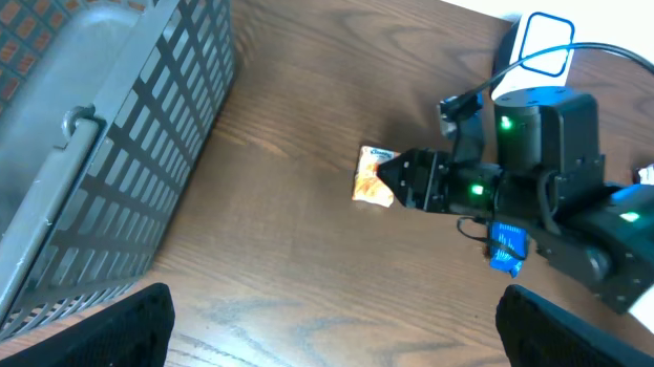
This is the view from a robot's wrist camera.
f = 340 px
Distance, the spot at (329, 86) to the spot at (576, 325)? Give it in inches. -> 19.1
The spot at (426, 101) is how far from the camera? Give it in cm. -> 52.6
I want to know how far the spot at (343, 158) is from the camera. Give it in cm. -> 48.9
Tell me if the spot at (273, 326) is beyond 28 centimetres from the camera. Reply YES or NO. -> YES
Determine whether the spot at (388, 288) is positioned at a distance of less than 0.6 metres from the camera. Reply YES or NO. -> YES
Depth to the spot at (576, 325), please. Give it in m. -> 0.069
